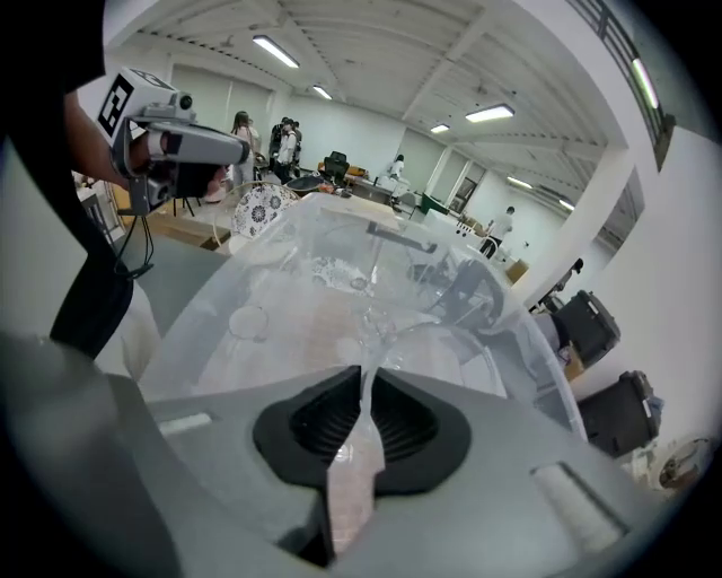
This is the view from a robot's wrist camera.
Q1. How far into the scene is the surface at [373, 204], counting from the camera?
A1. 211.9 centimeters

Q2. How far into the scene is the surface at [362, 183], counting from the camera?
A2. 309.9 centimeters

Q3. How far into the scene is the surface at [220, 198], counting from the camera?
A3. 252.5 centimeters

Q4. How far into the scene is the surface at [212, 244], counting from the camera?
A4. 158.7 centimeters

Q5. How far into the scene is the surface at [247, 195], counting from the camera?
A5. 81.8 centimeters

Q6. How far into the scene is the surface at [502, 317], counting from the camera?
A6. 29.3 centimeters

